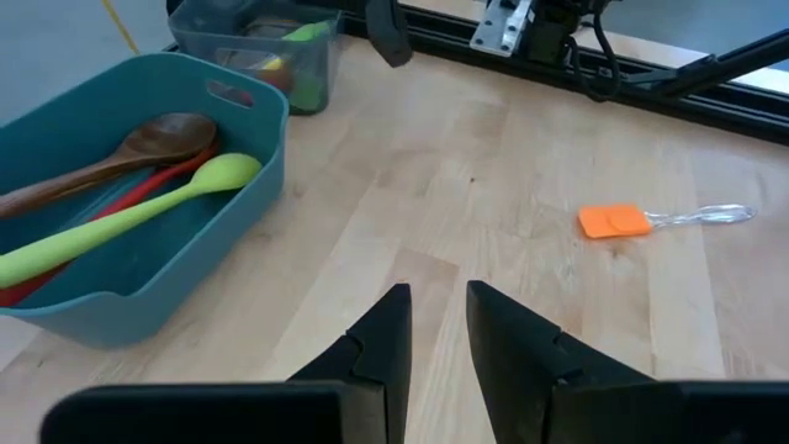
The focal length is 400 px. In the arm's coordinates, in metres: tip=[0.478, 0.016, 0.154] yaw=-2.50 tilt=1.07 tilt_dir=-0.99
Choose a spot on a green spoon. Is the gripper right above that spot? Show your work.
Green spoon: pixel (228, 172)
Going straight down, the gripper lands at: (387, 439)
Offset right in the image ≈ -0.127 m
Offset up in the image ≈ 0.172 m
Image right, in the arm's axes = (cos(yaw), sin(yaw)) = (cos(-2.50), sin(-2.50)) = (-0.801, -0.598)
Image up, in the arm's axes = (-sin(yaw), cos(yaw)) = (0.598, -0.801)
Move = offset right × image right + offset up × image up = -0.127 × (-0.801, -0.598) + 0.172 × (0.598, -0.801) = (0.205, -0.062) m
New position = tip + move = (0.478, 0.016) + (0.205, -0.062) = (0.683, -0.046) m
Distance to move = √(0.205² + (-0.062)²) = 0.214 m
Lined up (within 0.02 m)? 0.214 ≥ 0.02, so no
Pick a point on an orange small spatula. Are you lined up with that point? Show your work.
Orange small spatula: pixel (612, 221)
Going straight down, the gripper lands at: (387, 439)
Offset right in the image ≈ 0.183 m
Offset up in the image ≈ 0.164 m
Image right, in the arm's axes = (cos(yaw), sin(yaw)) = (cos(-2.50), sin(-2.50)) = (-0.801, -0.598)
Image up, in the arm's axes = (-sin(yaw), cos(yaw)) = (0.598, -0.801)
Move = offset right × image right + offset up × image up = 0.183 × (-0.801, -0.598) + 0.164 × (0.598, -0.801) = (-0.049, -0.241) m
New position = tip + move = (0.478, 0.016) + (-0.049, -0.241) = (0.429, -0.225) m
Distance to move = √((-0.049)² + (-0.241)²) = 0.246 m
Lined up (within 0.02 m)? 0.246 ≥ 0.02, so no
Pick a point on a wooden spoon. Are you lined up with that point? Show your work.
Wooden spoon: pixel (174, 136)
Going straight down, the gripper lands at: (387, 439)
Offset right in the image ≈ -0.176 m
Offset up in the image ≈ 0.201 m
Image right, in the arm's axes = (cos(yaw), sin(yaw)) = (cos(-2.50), sin(-2.50)) = (-0.801, -0.598)
Image up, in the arm's axes = (-sin(yaw), cos(yaw)) = (0.598, -0.801)
Move = offset right × image right + offset up × image up = -0.176 × (-0.801, -0.598) + 0.201 × (0.598, -0.801) = (0.261, -0.056) m
New position = tip + move = (0.478, 0.016) + (0.261, -0.056) = (0.739, -0.040) m
Distance to move = √(0.261² + (-0.056)²) = 0.267 m
Lined up (within 0.02 m)? 0.267 ≥ 0.02, so no
